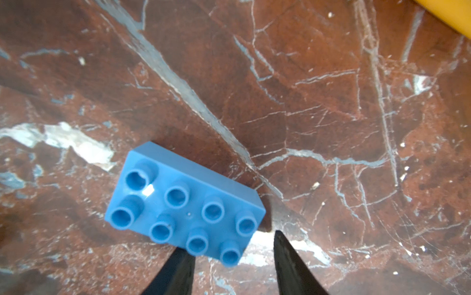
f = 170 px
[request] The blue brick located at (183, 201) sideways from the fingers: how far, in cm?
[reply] left: 2.0 centimeters
